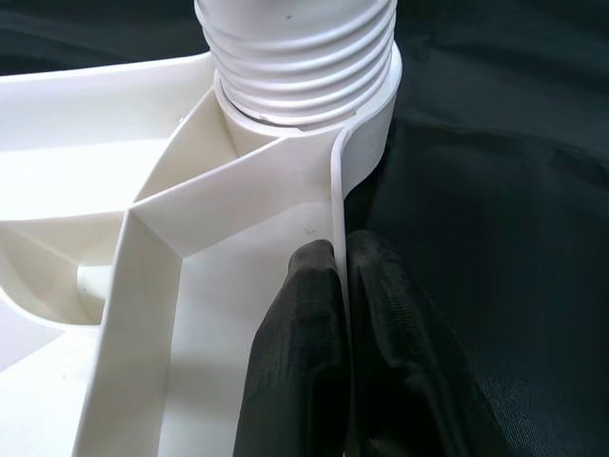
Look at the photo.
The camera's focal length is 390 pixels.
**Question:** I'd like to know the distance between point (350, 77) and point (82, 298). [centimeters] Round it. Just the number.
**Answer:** 13

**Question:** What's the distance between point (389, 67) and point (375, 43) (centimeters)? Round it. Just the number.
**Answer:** 2

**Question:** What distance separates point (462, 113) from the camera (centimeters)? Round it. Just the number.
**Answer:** 16

